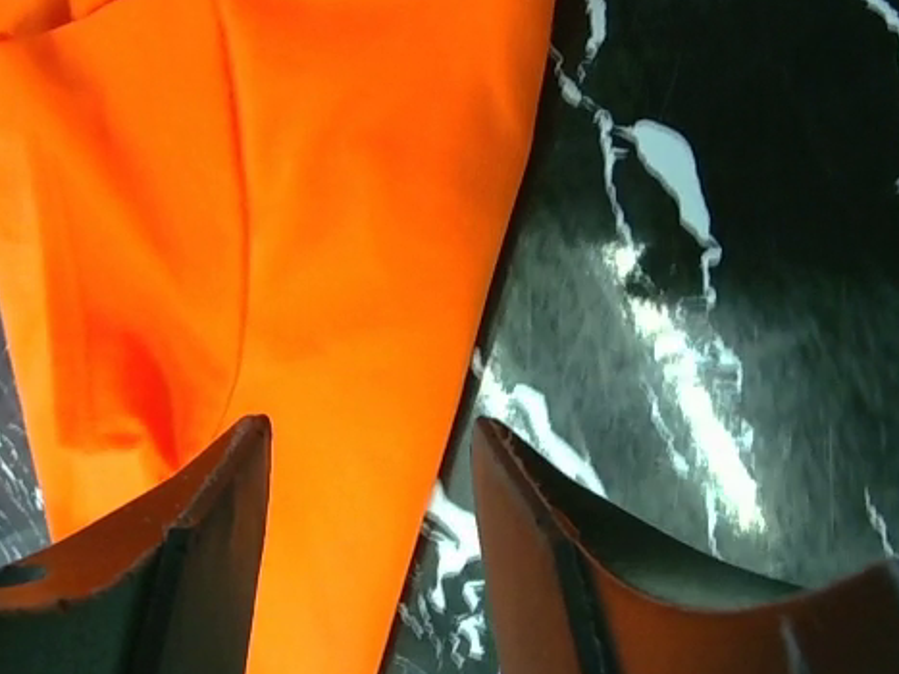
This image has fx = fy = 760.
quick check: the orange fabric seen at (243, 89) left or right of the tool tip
left
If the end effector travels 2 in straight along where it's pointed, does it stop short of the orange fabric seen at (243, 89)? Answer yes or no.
yes
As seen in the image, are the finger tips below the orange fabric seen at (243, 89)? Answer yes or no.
yes
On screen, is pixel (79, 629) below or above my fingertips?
below
